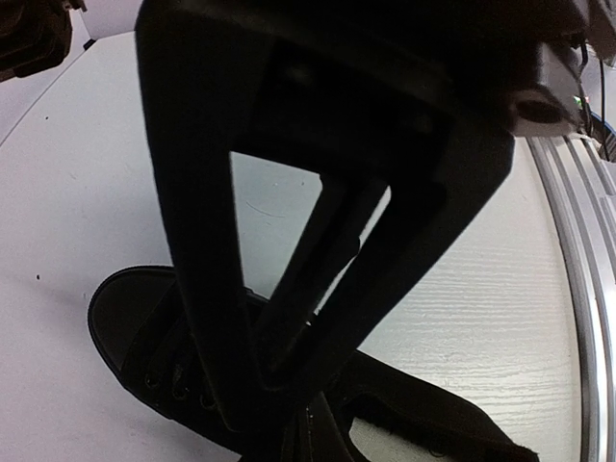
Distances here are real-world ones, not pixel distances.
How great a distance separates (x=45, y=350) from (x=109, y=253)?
0.320ft

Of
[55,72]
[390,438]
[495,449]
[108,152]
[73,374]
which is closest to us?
[495,449]

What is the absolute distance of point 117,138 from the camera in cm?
31.4

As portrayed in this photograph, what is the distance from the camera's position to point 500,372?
0.168 m

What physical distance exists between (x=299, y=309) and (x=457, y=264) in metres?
0.168

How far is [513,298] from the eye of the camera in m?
0.193

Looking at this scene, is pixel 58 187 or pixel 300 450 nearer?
pixel 300 450

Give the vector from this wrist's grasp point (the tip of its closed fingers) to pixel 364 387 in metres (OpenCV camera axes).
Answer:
(0.029, 0.021, 0.039)

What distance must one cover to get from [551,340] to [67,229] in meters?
0.405

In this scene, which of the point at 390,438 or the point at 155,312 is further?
the point at 155,312

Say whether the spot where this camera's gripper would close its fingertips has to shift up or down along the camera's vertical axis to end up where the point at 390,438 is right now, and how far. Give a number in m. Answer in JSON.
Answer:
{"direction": "down", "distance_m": 0.056}

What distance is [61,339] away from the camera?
0.195 m

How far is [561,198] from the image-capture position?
226 mm

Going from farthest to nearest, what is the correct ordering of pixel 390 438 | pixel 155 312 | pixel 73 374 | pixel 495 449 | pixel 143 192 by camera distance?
1. pixel 143 192
2. pixel 73 374
3. pixel 155 312
4. pixel 390 438
5. pixel 495 449

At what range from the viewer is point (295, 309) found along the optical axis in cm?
8.6

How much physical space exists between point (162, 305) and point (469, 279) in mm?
196

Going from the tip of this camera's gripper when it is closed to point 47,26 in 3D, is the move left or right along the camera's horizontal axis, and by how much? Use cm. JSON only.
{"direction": "left", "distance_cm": 4.6}

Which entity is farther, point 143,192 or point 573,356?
point 143,192

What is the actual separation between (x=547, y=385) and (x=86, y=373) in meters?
0.316

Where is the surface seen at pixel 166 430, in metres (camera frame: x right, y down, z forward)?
(-0.082, 0.126, 0.162)

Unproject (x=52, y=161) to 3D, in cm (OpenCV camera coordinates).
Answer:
(-29.4, -7.6, 30.8)

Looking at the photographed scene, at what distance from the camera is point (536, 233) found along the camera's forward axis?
21.9cm

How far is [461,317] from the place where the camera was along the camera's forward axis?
0.191 m

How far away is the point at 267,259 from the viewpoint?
224 mm

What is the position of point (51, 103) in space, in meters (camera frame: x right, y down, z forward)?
(-0.392, -0.192, 0.391)

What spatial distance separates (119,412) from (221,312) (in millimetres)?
191

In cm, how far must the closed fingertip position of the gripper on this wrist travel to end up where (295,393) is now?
3.5
